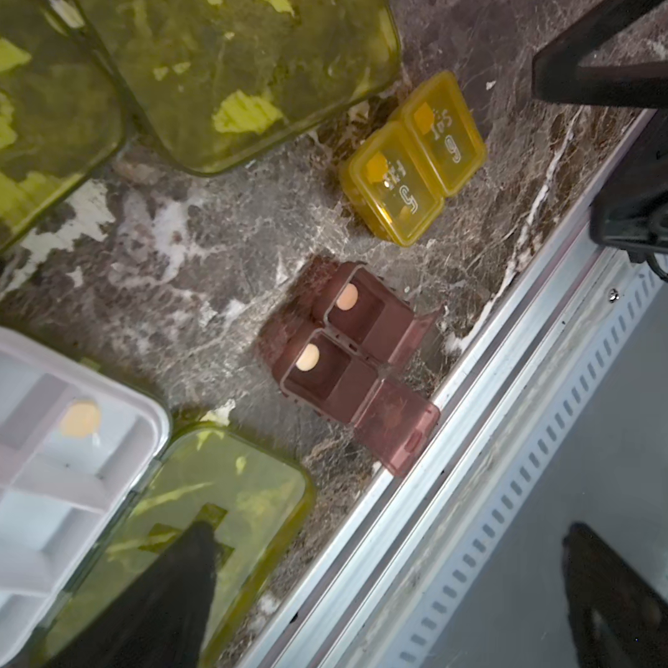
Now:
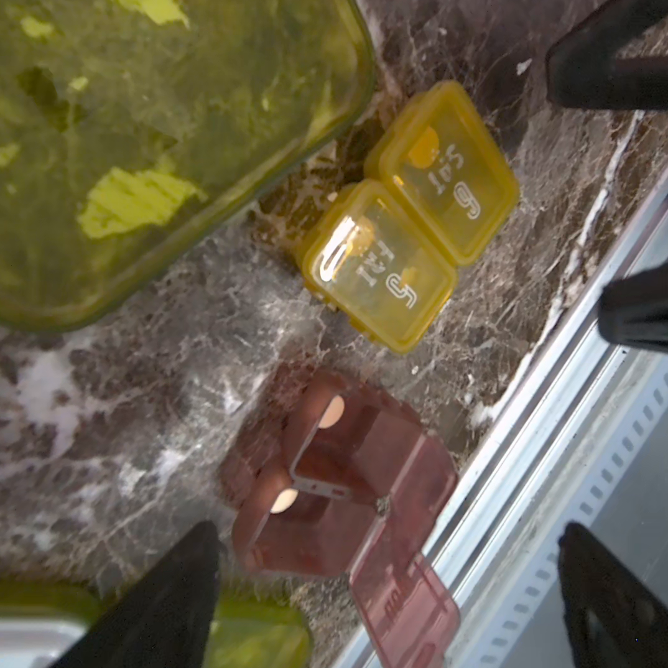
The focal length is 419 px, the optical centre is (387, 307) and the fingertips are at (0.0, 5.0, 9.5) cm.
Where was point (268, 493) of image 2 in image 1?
[296, 348]
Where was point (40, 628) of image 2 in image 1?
[142, 399]
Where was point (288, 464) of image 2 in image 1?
[319, 315]
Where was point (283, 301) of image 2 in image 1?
[324, 208]
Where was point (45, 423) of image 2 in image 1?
[164, 253]
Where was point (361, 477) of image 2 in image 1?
[369, 352]
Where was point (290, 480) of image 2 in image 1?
[320, 325]
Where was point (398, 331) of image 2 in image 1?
[403, 231]
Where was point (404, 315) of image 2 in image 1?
[408, 219]
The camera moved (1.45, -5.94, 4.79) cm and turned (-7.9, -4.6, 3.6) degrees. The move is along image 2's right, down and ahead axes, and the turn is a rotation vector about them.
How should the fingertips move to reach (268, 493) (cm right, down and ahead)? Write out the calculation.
Same point in image 1: (296, 348)
Lens distortion: small
With the camera's turn undone = (296, 348) rotated by (7.9, 4.6, -3.6) degrees = (332, 294)
Disparity in y = 294 - 493 = -199 px
Pixels from centre = 294 - 307 = -13 px
Depth = (focal length * move down - pixels from centre * move ahead) / disparity = (419 * (-5.94) - (-13) * 4.79) / (-199) = (-2488.86 - (-62.27)) / (-199) = -2426.59 / (-199) = 12.2 cm
Right of the camera ≈ -3.5 cm
Down from the camera ≈ 5.1 cm
From the fingertips = (right, down, depth) - fingertips = (-3.5, 5.1, 12.2) - (0.0, 5.0, 9.5) = (-3.5, 0.1, 2.7) cm
Would the fingertips close on that exact spot? no
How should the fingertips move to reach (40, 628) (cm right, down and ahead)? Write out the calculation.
Same point in image 1: (142, 399)
Lens distortion: small
With the camera's turn undone = (142, 399) rotated by (7.9, 4.6, -3.6) degrees = (194, 350)
Disparity in y = 350 - 628 = -278 px
Pixels from centre = 350 - 307 = 43 px
Depth = (focal length * move down - pixels from centre * move ahead) / disparity = (419 * (-5.94) - 43 * 4.79) / (-278) = (-2488.86 - 205.97) / (-278) = -2694.83 / (-278) = 9.7 cm
Right of the camera ≈ -8.1 cm
Down from the camera ≈ 7.0 cm
From the fingertips = (right, down, depth) - fingertips = (-8.1, 7.0, 9.7) - (0.0, 5.0, 9.5) = (-8.1, 2.0, 0.2) cm
Would the fingertips close on that exact spot? no
